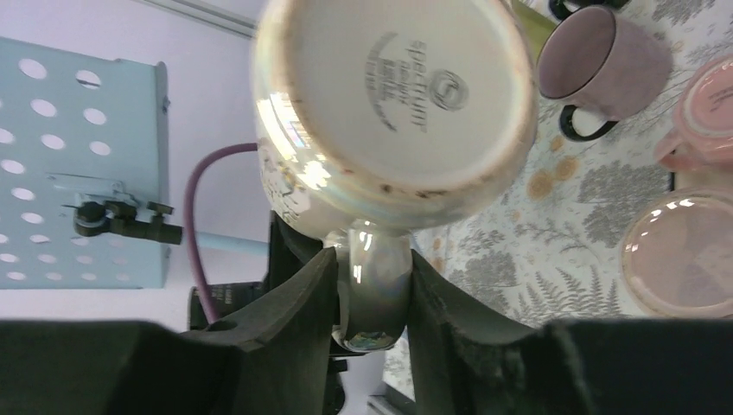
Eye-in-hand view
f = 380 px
> If sunlight bounced off a mirror at the handle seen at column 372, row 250 and landed on the pink mug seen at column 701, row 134, which way in the frame would the reflected light travel, left or right?
Right
> For the pink mug to switch to the other side of the gripper, must it move left or right in the camera's view?
Left
> To get the pink mug sharp after focusing on the handle, would the focus have to move closer in?
No
> If someone said the pink mug is nearer the camera than the handle, would they be right or wrong?
Wrong
